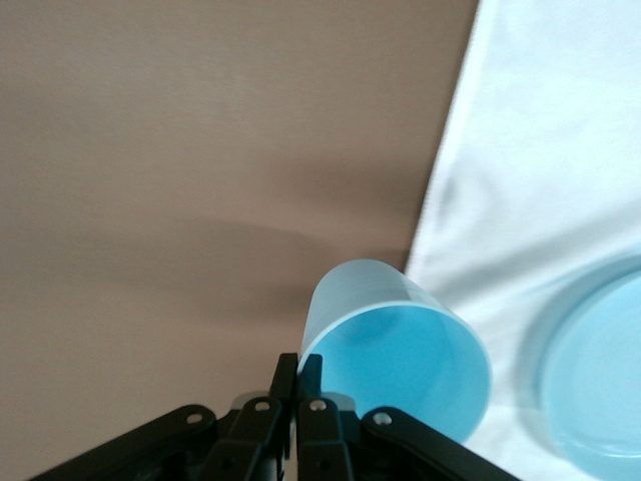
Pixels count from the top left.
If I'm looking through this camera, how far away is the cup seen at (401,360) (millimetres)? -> 201
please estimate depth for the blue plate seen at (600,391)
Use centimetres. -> 29.1
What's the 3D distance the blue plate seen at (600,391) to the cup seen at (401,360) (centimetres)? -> 19.8
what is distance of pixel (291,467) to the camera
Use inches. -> 8.8
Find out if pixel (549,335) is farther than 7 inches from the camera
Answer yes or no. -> yes
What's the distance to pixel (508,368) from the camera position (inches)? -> 11.4
